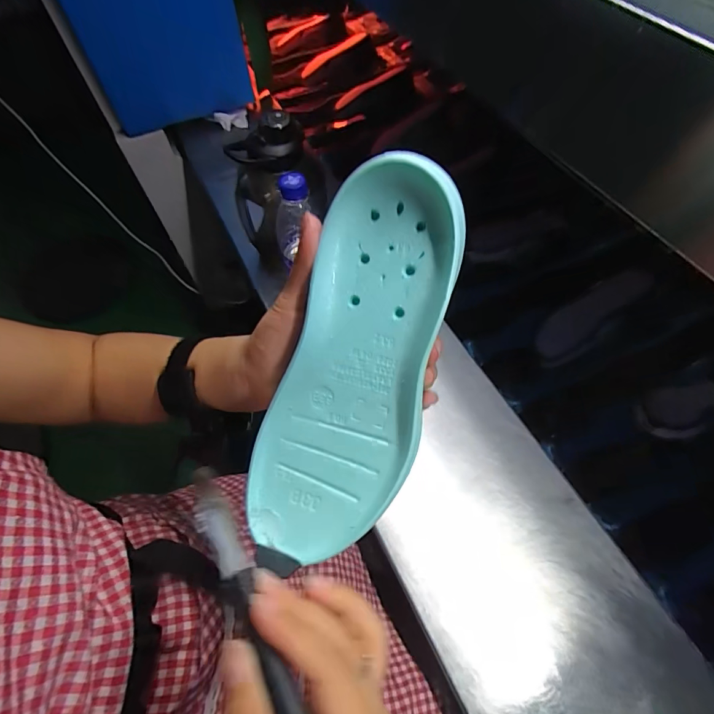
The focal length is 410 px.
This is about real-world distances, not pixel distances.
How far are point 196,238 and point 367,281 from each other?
4.148ft

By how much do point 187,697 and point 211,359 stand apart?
24.6cm

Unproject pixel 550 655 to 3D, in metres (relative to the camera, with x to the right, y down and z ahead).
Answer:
(0.198, 0.306, 0.416)

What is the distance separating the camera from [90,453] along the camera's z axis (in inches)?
21.17

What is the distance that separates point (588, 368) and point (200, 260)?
1.250 m

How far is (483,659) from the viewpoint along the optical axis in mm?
415

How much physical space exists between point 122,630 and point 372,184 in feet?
1.050

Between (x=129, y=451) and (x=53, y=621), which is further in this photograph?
(x=129, y=451)

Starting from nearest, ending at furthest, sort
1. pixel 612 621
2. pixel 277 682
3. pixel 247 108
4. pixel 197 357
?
pixel 277 682 < pixel 197 357 < pixel 612 621 < pixel 247 108

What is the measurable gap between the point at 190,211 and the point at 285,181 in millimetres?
916

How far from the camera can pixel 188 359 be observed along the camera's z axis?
0.948 feet

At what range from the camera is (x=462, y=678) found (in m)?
0.411

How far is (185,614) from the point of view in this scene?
0.318 metres

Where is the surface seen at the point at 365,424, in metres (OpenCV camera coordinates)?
(0.005, 0.040, 0.239)

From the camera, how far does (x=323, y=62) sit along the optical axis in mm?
1072

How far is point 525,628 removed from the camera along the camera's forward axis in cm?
42.8

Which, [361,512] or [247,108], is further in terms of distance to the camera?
[247,108]

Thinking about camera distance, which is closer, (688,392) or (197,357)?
(197,357)

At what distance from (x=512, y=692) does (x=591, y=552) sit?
168 millimetres

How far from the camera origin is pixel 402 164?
19.1cm

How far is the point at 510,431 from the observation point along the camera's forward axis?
0.530 metres

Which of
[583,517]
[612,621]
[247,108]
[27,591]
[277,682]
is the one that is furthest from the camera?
[247,108]

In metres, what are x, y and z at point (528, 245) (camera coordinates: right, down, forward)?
(0.304, -0.198, 0.721)
